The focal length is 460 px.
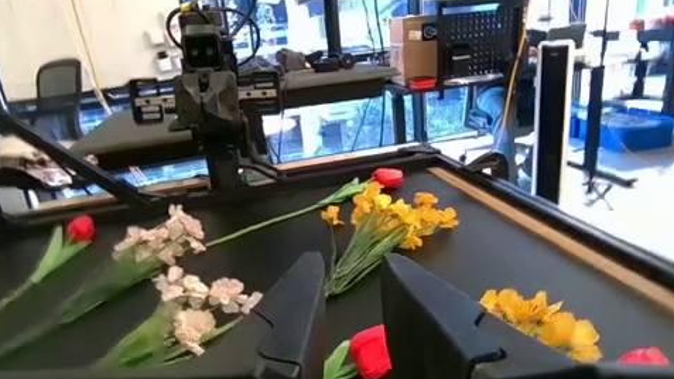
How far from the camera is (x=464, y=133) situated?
3.581 metres

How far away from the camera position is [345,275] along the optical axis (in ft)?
1.553

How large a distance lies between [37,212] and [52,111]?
2.381 meters

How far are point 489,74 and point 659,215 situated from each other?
120.5cm

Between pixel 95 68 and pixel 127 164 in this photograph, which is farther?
pixel 95 68

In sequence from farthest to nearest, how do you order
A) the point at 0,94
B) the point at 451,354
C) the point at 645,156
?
1. the point at 645,156
2. the point at 0,94
3. the point at 451,354

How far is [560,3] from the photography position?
150.34 inches

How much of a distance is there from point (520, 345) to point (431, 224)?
1.666 feet

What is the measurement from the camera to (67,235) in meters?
0.633

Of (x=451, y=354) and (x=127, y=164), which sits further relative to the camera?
(x=127, y=164)

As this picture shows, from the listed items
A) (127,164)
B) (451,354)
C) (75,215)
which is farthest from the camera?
(127,164)

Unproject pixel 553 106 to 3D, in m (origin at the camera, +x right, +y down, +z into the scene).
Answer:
(1.132, -0.434, 2.461)

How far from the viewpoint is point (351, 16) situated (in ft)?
10.587

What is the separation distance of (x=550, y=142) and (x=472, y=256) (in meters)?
2.265

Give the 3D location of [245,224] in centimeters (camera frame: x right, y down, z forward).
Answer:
(-13.2, 5.0, 65.4)

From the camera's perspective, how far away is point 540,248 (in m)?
0.524

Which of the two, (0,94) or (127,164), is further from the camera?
(0,94)

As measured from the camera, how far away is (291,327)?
0.231 ft

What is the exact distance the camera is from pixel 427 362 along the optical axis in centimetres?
7.4

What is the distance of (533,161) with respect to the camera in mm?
2635

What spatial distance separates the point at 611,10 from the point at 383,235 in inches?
171.52

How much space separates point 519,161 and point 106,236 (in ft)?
9.152

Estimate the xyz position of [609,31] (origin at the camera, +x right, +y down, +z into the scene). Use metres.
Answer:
(2.212, -1.281, 3.819)
